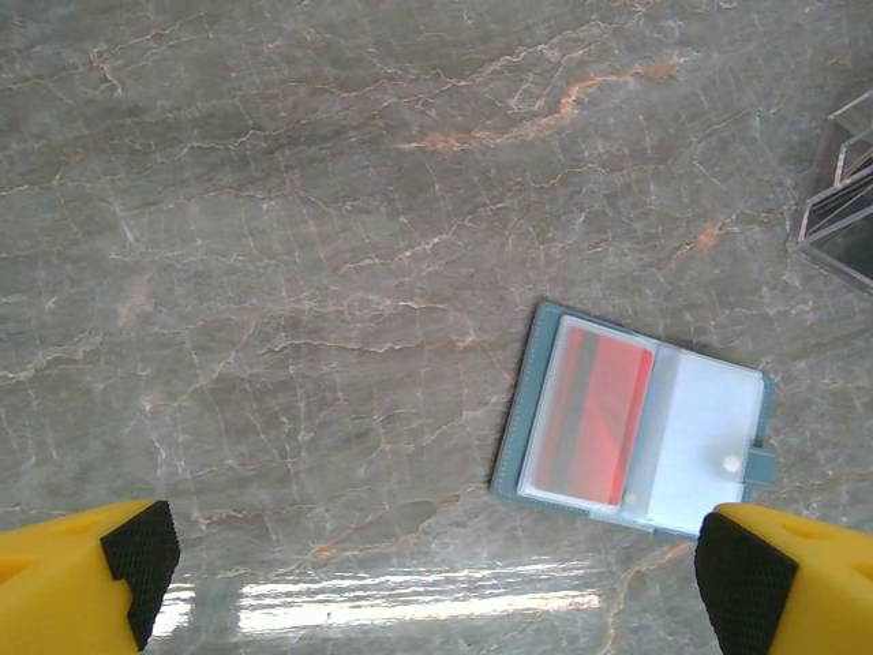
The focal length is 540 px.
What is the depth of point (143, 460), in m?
0.236
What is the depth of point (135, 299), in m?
0.236
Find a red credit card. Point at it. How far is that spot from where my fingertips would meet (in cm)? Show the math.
Where the fingertips would meet: at (436, 527), depth ≈ 9.4 cm
Red credit card: at (602, 374), depth ≈ 28.4 cm
Forward = object depth - fingertip depth = 28.4 - 9.4 = 19.0 cm
Right of the fingertips ≈ 9.0 cm
Down from the fingertips ≈ -1.0 cm
Total distance = sqrt(forward^2 + right^2 + down^2) = sqrt(19.0^2 + 9.0^2 + (-1.0)^2) = 21.0 cm
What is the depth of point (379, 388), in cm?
26.3
